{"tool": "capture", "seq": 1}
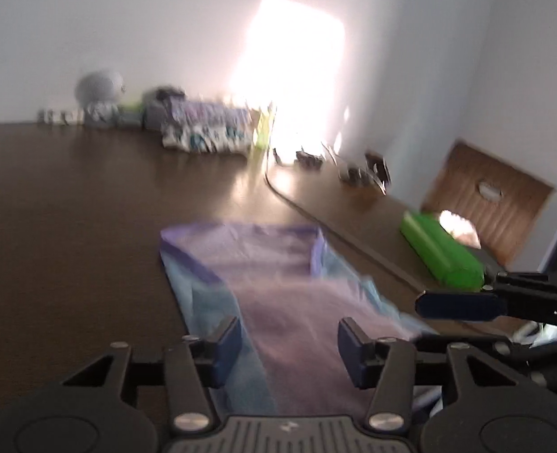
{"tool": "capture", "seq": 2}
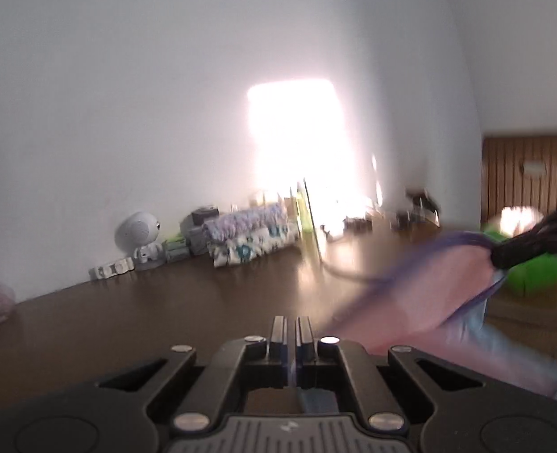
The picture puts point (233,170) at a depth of 85 cm.
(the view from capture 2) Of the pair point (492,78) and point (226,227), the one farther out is point (492,78).
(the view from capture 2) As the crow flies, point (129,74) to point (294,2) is 51 cm.
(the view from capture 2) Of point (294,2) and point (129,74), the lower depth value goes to point (129,74).
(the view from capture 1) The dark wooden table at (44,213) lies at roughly 28 cm from the camera.
